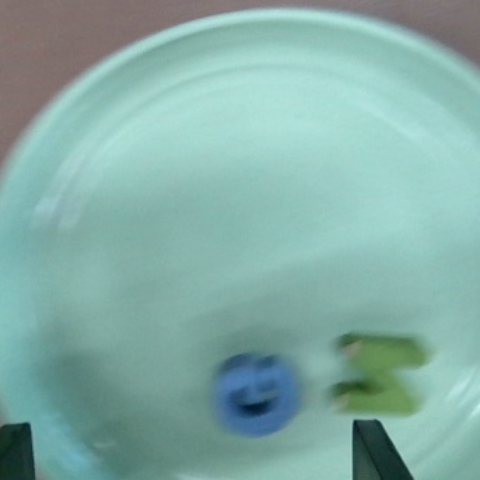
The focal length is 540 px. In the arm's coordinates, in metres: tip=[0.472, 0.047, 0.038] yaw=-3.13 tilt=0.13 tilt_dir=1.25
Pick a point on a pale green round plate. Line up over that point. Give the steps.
Pale green round plate: at (263, 181)
Spot straight below the gripper: (202, 368)
Gap right in the image ≈ 0.023 m
Gap up in the image ≈ 0.070 m
Image right, in the arm's axes = (cos(yaw), sin(yaw)) = (cos(-3.13), sin(-3.13)) = (-1.000, -0.012)
Image up, in the arm's axes = (-sin(yaw), cos(yaw)) = (0.012, -1.000)
Move = gap right * image right + gap up * image up = 0.023 * (-1.000, -0.012) + 0.070 * (0.012, -1.000) = (-0.022, -0.070) m
Target = tip + move = (0.472, 0.047) + (-0.022, -0.070) = (0.450, -0.023) m
Length of the move = sqrt((-0.022)^2 + (-0.070)^2) = 0.073 m
Lined up before moving (within 0.02 m)? 0.073 >= 0.02, so no
